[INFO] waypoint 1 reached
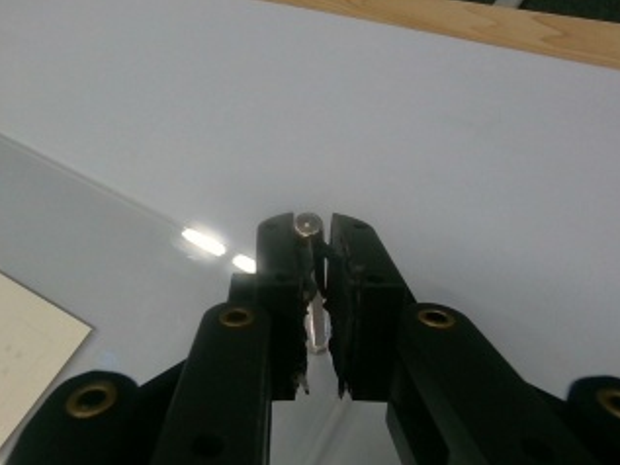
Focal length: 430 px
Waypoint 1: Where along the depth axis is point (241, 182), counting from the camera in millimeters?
189

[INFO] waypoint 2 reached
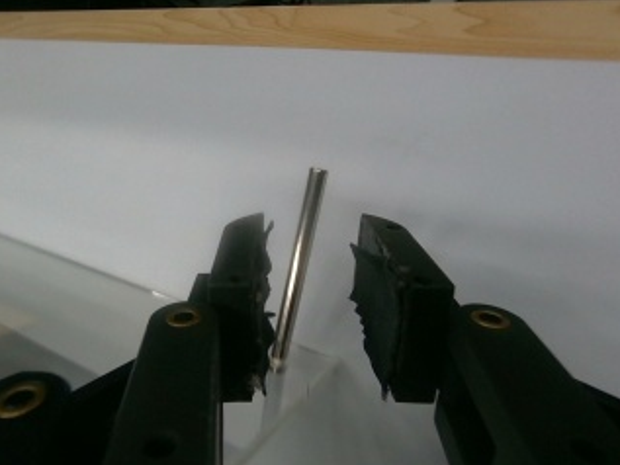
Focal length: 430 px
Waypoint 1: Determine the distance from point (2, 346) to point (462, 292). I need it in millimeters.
170

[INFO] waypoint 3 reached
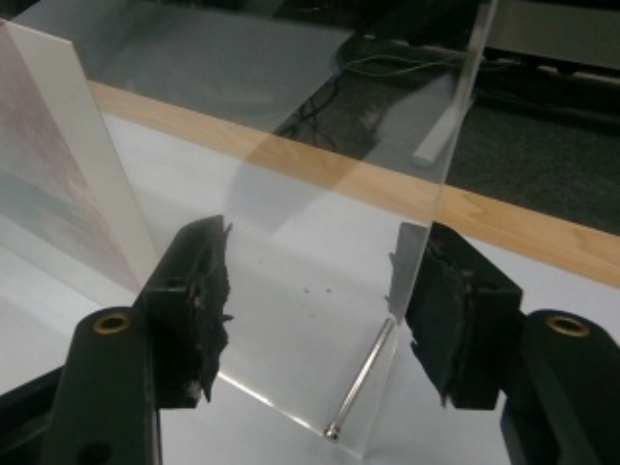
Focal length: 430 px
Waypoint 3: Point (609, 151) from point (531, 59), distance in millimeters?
552

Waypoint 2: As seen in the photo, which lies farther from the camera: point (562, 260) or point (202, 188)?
point (202, 188)

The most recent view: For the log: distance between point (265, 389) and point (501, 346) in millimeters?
165

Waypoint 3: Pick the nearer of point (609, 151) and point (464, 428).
point (464, 428)

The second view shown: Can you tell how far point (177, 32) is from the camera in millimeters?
330

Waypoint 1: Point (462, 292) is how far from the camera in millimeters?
152

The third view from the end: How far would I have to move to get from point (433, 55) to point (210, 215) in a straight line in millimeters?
146

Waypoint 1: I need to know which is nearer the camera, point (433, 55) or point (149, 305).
point (149, 305)

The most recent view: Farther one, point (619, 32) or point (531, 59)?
point (531, 59)

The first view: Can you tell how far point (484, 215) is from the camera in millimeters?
170

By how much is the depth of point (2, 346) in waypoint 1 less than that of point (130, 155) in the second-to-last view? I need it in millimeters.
86

